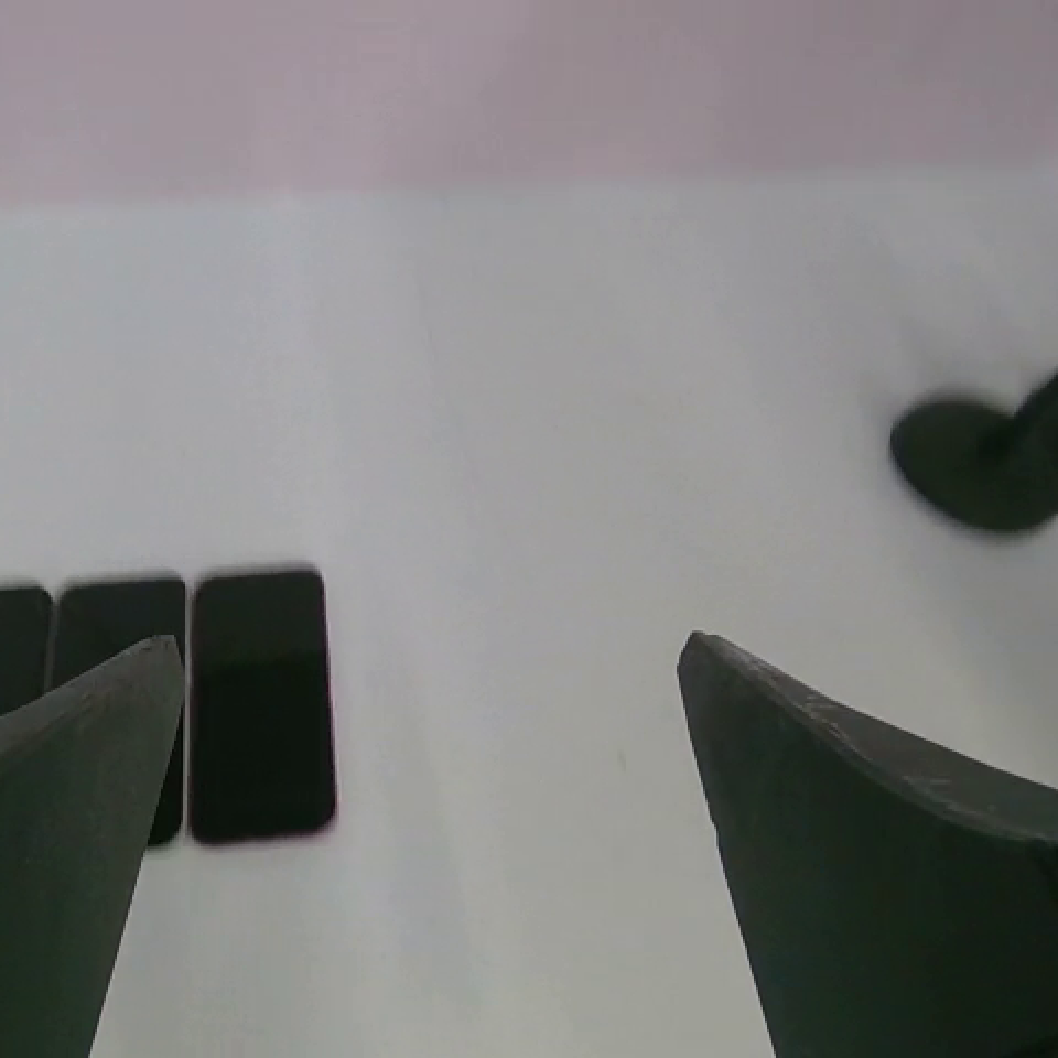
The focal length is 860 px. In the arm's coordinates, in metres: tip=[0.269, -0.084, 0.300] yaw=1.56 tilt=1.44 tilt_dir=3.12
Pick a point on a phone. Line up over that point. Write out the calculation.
Phone: at (263, 715)
Going straight down, the gripper lands at: (387, 912)
Error right in the image ≈ -0.067 m
Error up in the image ≈ 0.095 m
Image right, in the arm's axes = (cos(yaw), sin(yaw)) = (cos(1.56), sin(1.56)) = (0.011, 1.000)
Image up, in the arm's axes = (-sin(yaw), cos(yaw)) = (-1.000, 0.011)
Move = error right × image right + error up × image up = -0.067 × (0.011, 1.000) + 0.095 × (-1.000, 0.011) = (-0.096, -0.066) m
New position = tip + move = (0.269, -0.084) + (-0.096, -0.066) = (0.173, -0.150) m
Length of the move = √((-0.096)² + (-0.066)²) = 0.116 m
Lined up before moving (within 0.02 m)? 0.116 ≥ 0.02, so no
